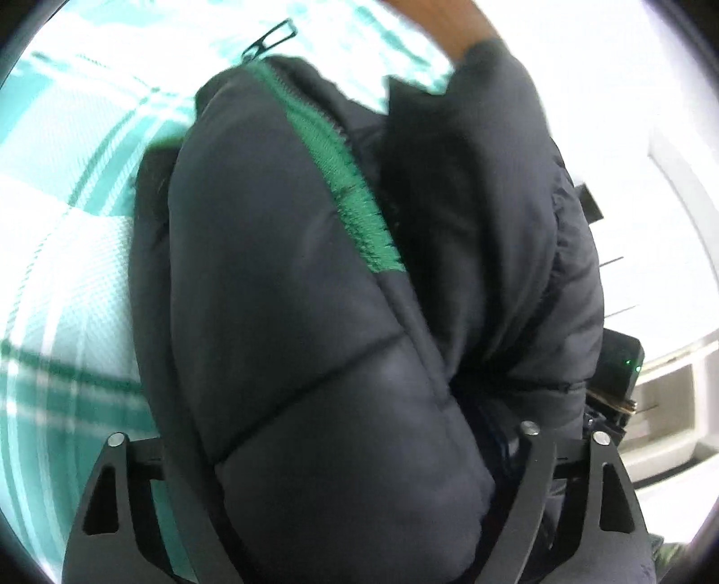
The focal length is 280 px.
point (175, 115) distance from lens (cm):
12.1
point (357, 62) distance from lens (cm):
41.6
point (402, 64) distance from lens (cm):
83.7
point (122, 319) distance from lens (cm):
8.7
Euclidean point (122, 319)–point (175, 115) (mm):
133
